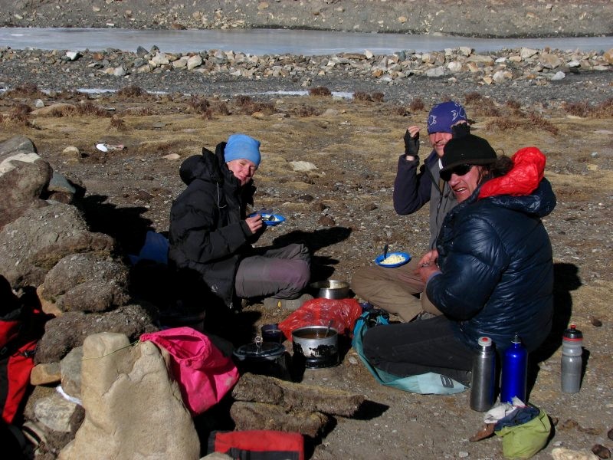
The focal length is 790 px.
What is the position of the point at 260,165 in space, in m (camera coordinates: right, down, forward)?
(-0.69, -0.97, 11.93)

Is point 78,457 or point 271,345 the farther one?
point 271,345

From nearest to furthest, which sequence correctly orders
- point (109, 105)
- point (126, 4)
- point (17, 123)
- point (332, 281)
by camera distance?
point (332, 281) → point (17, 123) → point (109, 105) → point (126, 4)

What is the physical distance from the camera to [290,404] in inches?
162

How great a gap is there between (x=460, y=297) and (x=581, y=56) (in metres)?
29.8

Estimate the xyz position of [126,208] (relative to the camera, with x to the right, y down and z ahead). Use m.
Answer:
(-2.14, -0.26, 9.32)

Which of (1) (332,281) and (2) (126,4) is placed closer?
(1) (332,281)

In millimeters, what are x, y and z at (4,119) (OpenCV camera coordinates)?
(-5776, -2106, 15055)

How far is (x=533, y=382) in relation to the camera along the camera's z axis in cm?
495

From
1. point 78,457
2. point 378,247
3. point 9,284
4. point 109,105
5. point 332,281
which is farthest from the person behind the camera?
point 109,105

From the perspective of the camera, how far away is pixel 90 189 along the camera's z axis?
10188 mm

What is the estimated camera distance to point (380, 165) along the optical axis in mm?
12094

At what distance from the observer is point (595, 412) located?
14.9ft

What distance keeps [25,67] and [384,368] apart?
28.0 metres

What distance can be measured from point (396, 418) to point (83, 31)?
178 feet

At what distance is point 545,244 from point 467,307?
1.92 feet

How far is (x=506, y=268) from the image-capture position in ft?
14.0

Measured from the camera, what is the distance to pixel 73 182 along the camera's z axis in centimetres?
870

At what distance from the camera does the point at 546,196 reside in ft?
14.1

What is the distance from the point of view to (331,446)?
4.14 meters

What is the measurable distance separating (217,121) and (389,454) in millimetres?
12497

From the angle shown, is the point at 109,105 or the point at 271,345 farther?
the point at 109,105

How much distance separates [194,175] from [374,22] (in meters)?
57.9
